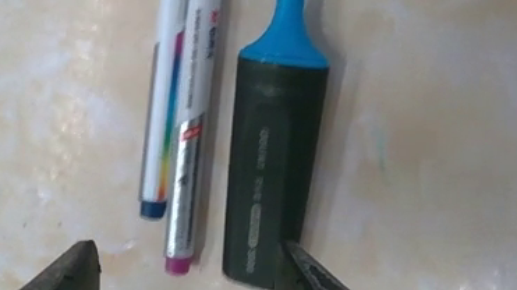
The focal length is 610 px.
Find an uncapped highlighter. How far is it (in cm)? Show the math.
Position in the image: (273, 165)
Endpoints: (232, 121), (319, 132)
Span in pixels = sqrt((319 - 232)^2 + (132 - 121)^2) = 88 px
Actual span ≈ 2.6 cm
Depth = focal length * actual span / span in pixels = 610 * 2.6 / 88 = 18.0 cm
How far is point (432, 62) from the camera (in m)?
0.170
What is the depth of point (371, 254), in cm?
19.0
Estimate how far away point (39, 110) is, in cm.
23.1
